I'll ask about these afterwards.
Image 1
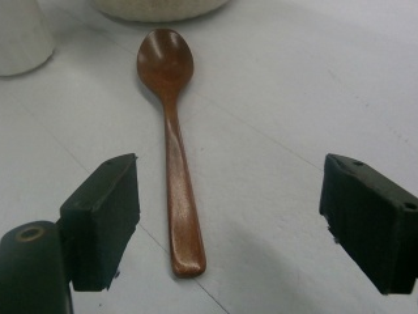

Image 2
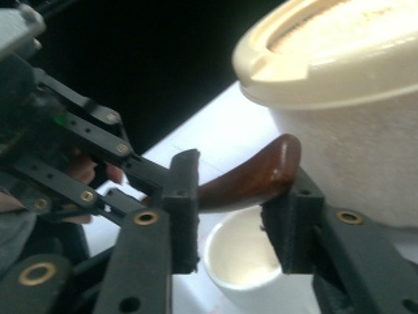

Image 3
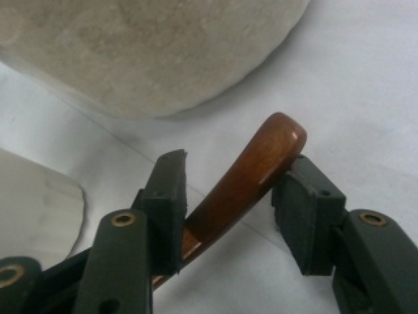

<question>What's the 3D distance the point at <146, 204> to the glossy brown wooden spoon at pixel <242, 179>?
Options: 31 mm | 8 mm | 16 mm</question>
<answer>31 mm</answer>
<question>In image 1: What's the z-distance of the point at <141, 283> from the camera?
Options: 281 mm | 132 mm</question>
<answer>132 mm</answer>
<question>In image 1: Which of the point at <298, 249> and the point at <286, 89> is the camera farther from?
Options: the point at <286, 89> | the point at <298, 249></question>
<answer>the point at <286, 89></answer>
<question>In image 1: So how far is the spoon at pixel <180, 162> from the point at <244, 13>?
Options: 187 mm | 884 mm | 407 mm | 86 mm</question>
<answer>187 mm</answer>
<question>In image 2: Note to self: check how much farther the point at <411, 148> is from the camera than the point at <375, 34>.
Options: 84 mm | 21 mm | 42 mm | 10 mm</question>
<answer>21 mm</answer>
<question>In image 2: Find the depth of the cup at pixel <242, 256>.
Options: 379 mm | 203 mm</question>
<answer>203 mm</answer>
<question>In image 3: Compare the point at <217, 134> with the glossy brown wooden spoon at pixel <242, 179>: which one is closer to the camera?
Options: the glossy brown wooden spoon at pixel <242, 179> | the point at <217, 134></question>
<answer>the glossy brown wooden spoon at pixel <242, 179></answer>
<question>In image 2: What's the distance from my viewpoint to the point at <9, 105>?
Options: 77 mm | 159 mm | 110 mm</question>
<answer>159 mm</answer>
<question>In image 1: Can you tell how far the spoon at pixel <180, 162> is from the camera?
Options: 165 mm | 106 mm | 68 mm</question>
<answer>165 mm</answer>
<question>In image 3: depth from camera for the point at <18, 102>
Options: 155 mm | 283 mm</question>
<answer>283 mm</answer>
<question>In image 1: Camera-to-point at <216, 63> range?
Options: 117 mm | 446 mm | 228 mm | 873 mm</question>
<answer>228 mm</answer>
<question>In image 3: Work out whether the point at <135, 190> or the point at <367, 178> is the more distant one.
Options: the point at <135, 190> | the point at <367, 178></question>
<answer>the point at <135, 190></answer>
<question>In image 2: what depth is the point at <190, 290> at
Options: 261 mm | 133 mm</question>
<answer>261 mm</answer>
